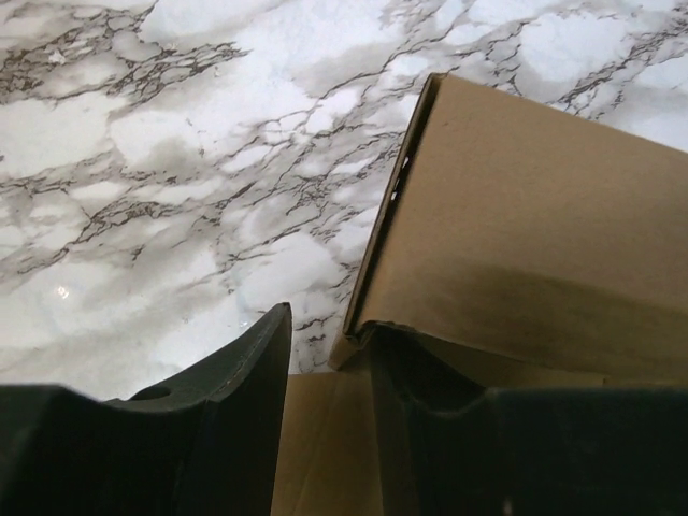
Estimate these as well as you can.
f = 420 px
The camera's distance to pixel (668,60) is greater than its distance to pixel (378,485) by 0.069 m.
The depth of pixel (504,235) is 0.069 m.
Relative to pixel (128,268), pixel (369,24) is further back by 0.044 m.
